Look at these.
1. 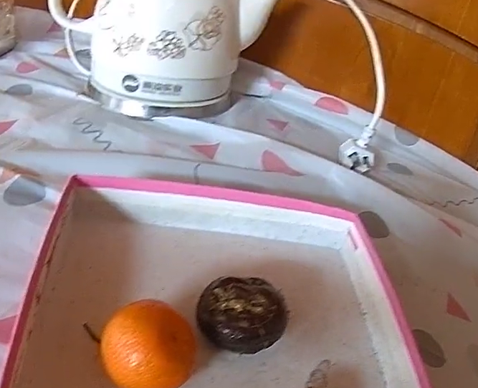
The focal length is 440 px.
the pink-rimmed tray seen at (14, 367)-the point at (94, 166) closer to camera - The pink-rimmed tray seen at (14, 367)
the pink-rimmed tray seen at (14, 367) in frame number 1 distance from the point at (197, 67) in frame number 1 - 12 inches
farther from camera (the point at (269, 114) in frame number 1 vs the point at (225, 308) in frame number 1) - The point at (269, 114) in frame number 1
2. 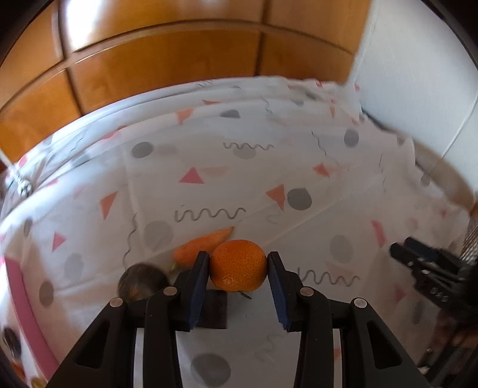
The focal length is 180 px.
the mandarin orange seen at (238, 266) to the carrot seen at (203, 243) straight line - 2 inches
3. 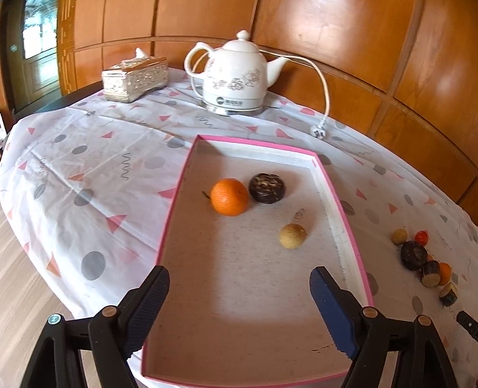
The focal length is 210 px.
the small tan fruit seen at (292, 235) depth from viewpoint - 8 inches
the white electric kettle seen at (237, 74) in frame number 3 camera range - 15 inches
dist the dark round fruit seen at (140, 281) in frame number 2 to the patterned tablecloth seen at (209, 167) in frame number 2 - 6 inches
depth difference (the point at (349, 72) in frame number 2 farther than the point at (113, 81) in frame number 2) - 8 inches
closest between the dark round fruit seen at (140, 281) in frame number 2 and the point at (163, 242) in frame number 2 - The dark round fruit seen at (140, 281) in frame number 2
